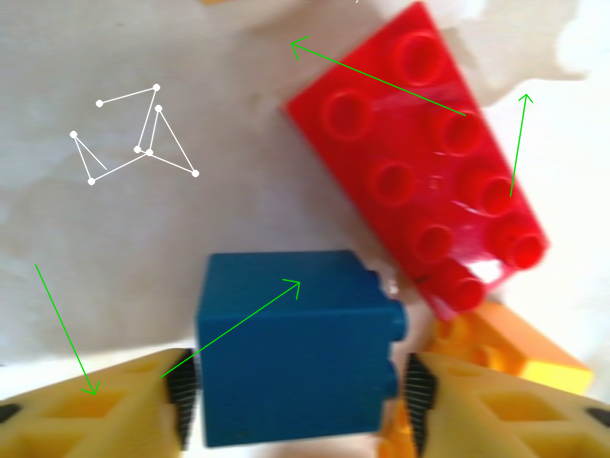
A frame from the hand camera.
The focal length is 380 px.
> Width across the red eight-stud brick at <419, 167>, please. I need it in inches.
1.2
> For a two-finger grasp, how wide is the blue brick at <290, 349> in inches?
1.7
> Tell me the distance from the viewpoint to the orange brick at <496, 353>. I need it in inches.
3.5
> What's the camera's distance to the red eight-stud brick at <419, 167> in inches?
3.1
